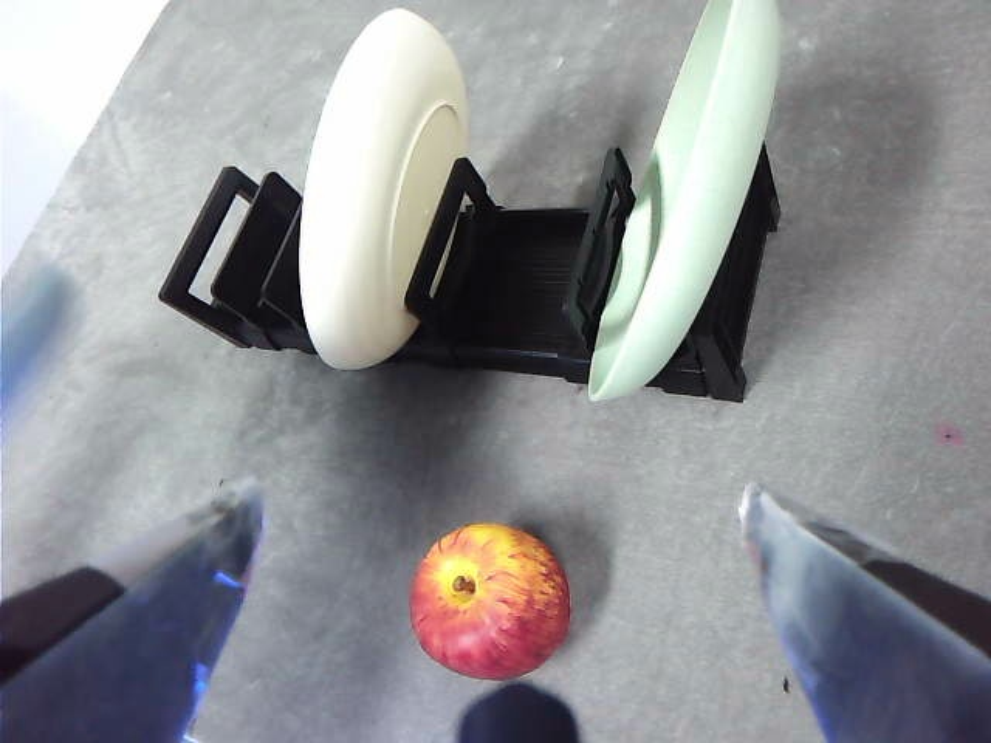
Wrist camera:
<question>Horizontal and vertical move so the jaws point at the green plate @ [689, 186]? (in centimeters)</question>
<answer>6.0 centimetres to the right / 4.5 centimetres up.</answer>
<question>Where does the cream-white plate @ [380, 186] sit, left or right, with respect to the gripper?</question>
<answer>Left.</answer>
<question>tcp to the cream-white plate @ [380, 186] along the approach axis, how far
(in centimeters)</question>
<answer>Approx. 21.6 centimetres.</answer>
<question>in gripper-cam coordinates, is the cream-white plate @ [380, 186] an up move or a down move?</question>
<answer>Up.</answer>
<question>if the hand moves 5 centimetres straight ahead, does it still fall short of the green plate @ [689, 186]
Reply YES or NO.</question>
<answer>YES.</answer>
